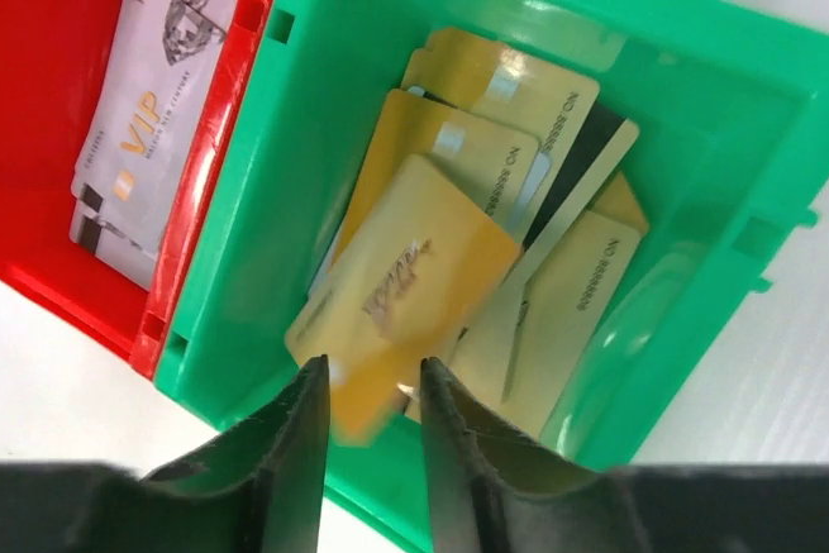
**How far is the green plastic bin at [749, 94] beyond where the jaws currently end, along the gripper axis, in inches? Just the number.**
0.7

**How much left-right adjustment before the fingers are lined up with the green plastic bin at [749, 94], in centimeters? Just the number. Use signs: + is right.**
+7.3

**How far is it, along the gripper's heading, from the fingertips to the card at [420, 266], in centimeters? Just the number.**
2.5

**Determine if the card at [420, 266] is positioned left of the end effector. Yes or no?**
no

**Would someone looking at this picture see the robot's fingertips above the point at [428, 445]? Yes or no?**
yes

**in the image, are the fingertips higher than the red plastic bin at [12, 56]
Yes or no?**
no

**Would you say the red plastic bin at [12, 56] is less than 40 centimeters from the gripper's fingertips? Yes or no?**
yes

